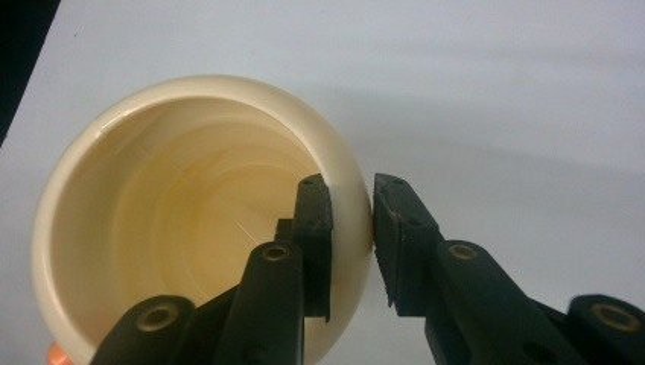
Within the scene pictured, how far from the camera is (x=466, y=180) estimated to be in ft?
0.64

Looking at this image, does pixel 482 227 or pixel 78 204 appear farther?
pixel 482 227

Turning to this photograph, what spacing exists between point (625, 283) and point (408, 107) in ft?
0.48

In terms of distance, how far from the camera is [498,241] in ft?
0.60

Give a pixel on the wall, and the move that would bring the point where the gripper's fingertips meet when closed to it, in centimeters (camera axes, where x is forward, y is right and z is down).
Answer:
(350, 228), offset (-1.9, -0.1, 0.7)

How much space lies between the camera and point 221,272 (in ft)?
0.56

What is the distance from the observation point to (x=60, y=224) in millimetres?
123

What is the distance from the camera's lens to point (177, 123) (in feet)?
0.46

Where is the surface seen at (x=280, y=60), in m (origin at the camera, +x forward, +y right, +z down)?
(0.267, -0.033, -0.098)

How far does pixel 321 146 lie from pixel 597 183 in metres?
0.16

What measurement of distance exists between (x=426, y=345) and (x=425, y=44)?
189 mm

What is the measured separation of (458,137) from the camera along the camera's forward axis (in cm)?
20.2

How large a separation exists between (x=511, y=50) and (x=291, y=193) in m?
0.16

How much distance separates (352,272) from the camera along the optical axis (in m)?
0.09

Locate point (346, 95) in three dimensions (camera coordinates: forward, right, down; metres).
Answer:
(0.238, 0.017, -0.062)

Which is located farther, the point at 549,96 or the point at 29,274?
the point at 29,274

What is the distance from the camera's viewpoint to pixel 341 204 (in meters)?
0.09

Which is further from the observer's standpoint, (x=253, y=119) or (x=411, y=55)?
(x=411, y=55)
